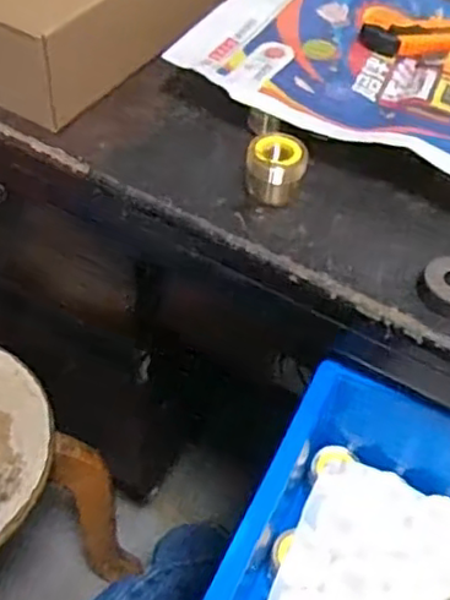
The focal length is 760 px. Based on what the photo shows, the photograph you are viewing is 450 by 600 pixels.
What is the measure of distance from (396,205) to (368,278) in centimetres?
7.5

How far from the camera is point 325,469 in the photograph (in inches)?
22.76

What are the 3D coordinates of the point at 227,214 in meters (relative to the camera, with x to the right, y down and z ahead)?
(0.002, -0.059, 0.527)

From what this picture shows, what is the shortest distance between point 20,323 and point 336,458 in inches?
21.51

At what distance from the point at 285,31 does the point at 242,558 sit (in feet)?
1.360

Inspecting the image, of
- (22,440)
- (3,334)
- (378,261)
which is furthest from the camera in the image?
(3,334)

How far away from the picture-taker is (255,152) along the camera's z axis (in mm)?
523

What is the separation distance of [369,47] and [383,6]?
0.065 m

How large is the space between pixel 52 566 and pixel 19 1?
0.777m

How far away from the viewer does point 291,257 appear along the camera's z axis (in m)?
0.504

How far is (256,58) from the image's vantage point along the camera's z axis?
59.4cm

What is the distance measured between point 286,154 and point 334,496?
0.832ft

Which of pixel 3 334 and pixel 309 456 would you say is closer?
pixel 309 456

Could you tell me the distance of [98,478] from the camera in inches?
34.14

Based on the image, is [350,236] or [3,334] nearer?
[350,236]

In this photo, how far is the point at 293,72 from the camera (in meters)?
0.588

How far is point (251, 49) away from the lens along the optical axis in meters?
0.599

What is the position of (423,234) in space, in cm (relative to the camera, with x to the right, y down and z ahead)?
(13.7, -4.5, 52.5)

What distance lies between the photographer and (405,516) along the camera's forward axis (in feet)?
1.841

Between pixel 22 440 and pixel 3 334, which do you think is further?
pixel 3 334

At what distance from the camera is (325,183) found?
55.5 cm

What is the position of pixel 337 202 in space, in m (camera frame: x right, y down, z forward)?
(0.081, -0.070, 0.543)

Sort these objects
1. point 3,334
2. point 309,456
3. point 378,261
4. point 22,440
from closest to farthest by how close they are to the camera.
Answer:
point 378,261
point 309,456
point 22,440
point 3,334
